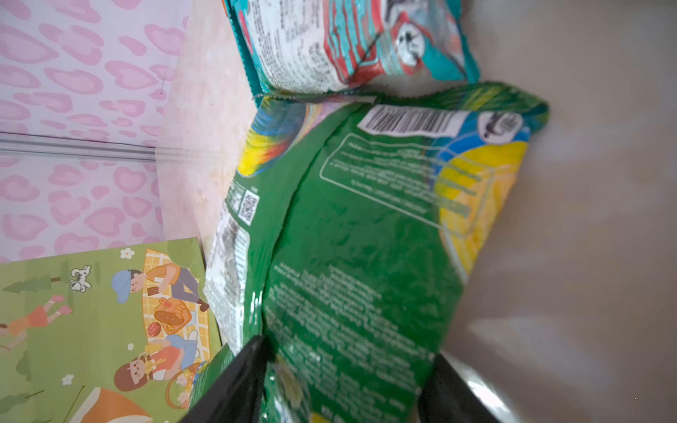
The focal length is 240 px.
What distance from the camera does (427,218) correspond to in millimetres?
71

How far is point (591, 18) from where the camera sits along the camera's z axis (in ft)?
0.20

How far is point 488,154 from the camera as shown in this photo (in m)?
0.07

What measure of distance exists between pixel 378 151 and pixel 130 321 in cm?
33.3

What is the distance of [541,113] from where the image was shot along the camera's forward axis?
0.07 meters

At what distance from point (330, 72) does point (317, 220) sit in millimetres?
59

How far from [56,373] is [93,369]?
24 mm

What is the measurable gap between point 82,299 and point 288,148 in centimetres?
28.7

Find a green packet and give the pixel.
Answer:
[366, 238]

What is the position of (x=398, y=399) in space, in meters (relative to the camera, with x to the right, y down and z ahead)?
(0.017, 0.047, 0.064)

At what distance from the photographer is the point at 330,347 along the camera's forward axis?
7.1cm

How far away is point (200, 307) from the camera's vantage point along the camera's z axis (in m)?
0.33

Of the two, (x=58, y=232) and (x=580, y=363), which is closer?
(x=580, y=363)

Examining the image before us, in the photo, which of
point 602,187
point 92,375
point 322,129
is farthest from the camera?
point 92,375

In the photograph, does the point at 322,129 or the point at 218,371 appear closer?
the point at 322,129

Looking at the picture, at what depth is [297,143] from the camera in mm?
104

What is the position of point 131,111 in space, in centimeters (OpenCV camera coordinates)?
(-46.4, -21.6, 53.5)

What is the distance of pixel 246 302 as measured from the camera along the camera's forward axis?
94 mm
